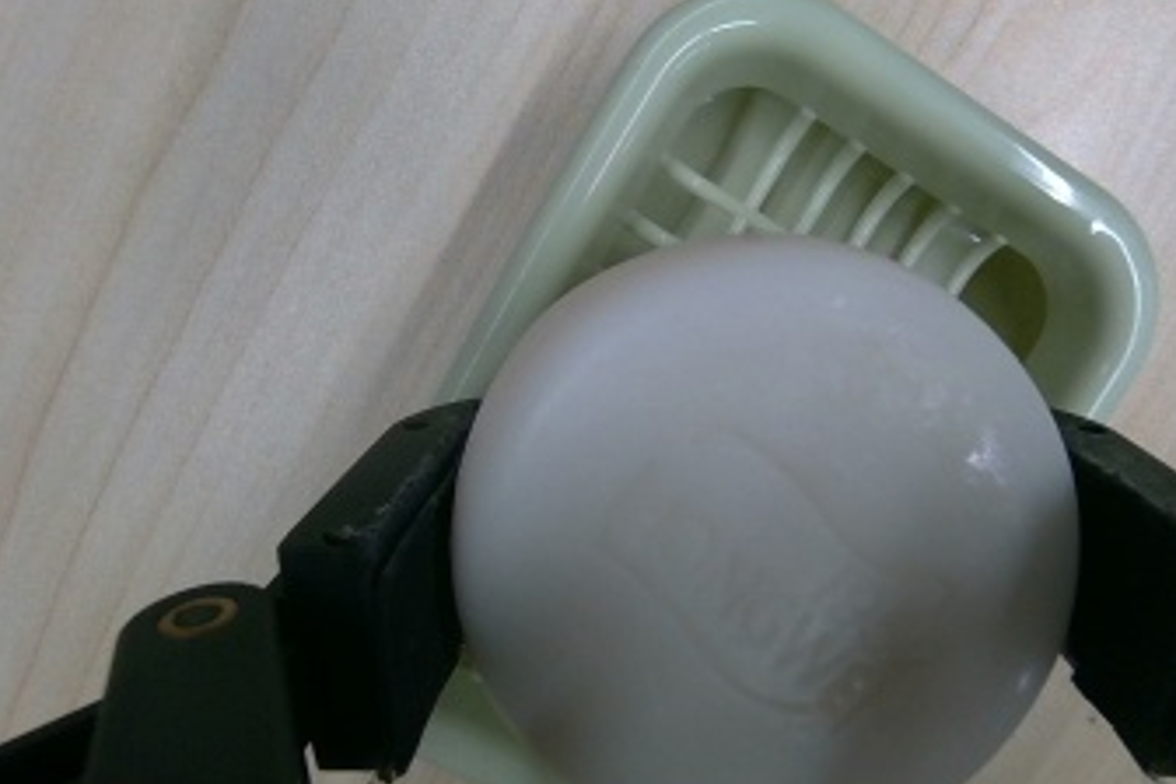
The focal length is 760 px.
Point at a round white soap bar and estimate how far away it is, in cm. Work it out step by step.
Pixel: (764, 512)
Endpoints: (456, 530), (1076, 530)
Span in the image = 1076 - 456 = 620 px
Real span ~ 6.2 cm
Distance from the camera = focal length * real span / span in the image = 760 * 6.2 / 620 = 7.6 cm
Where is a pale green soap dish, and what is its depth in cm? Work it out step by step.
Pixel: (775, 131)
Endpoints: (553, 190), (1119, 206)
Span in the image = sqrt((1119 - 553)**2 + (206 - 190)**2) = 566 px
Real span ~ 8.0 cm
Distance from the camera = focal length * real span / span in the image = 760 * 8.0 / 566 = 10.7 cm
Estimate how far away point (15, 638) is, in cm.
13.9
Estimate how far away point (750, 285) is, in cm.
7.1
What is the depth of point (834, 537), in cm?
7.1
